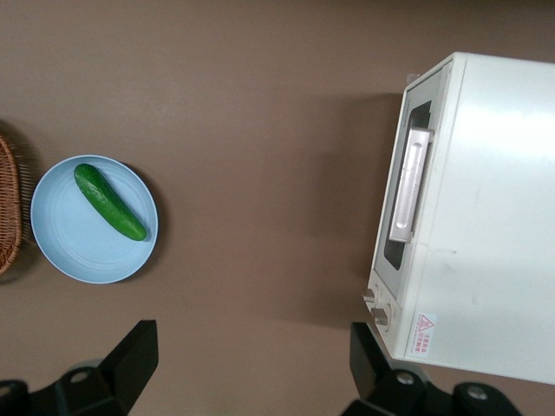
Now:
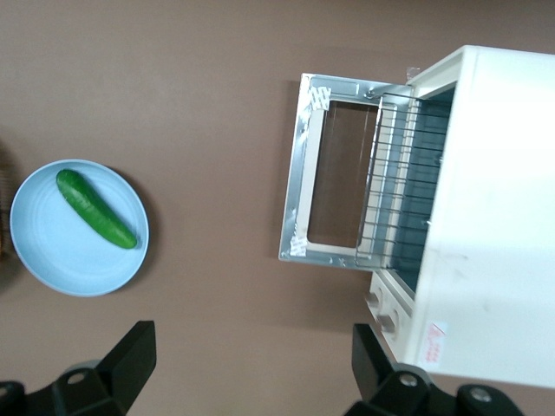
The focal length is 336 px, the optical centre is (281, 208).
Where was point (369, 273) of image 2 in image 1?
[368, 270]
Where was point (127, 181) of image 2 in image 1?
[139, 177]
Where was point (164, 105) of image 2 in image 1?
[176, 105]
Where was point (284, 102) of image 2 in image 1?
[289, 105]
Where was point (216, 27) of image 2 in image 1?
[227, 33]
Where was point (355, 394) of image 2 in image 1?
[352, 392]
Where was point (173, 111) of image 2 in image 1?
[184, 111]
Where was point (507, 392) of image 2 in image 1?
[502, 389]
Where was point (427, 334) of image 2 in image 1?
[417, 325]
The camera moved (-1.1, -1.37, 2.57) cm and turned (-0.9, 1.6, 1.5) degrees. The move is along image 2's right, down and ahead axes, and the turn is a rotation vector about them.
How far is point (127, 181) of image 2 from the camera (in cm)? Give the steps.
Match in image 1: (139, 177)
Lens distortion: small
Without the rotation = (139, 177) rotated by (0.9, -1.6, -1.5) degrees = (127, 175)
Disparity in y = 175 - 181 = -6 px, too small to triangulate
Estimated depth: about 54.9 cm
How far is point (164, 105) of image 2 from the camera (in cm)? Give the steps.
Match in image 1: (176, 105)
Lens distortion: small
Without the rotation = (176, 105) rotated by (0.9, -1.6, -1.5) degrees = (162, 101)
Disparity in y = 101 - 105 = -4 px, too small to triangulate
Estimated depth: about 53.3 cm
